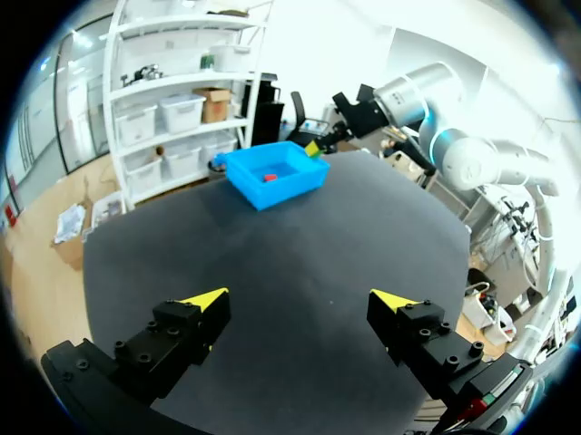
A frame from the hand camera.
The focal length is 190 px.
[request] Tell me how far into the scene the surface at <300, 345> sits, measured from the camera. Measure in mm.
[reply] Estimated at 235 millimetres.
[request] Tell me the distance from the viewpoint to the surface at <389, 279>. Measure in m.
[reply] The camera is 0.356 metres from the surface at <389, 279>.
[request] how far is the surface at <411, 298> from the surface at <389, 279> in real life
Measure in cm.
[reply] Somewhere around 6.7 centimetres.
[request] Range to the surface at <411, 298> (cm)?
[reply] 32.7 centimetres or so.
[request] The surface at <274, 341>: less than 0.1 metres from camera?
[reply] no
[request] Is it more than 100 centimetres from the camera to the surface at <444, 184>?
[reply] yes
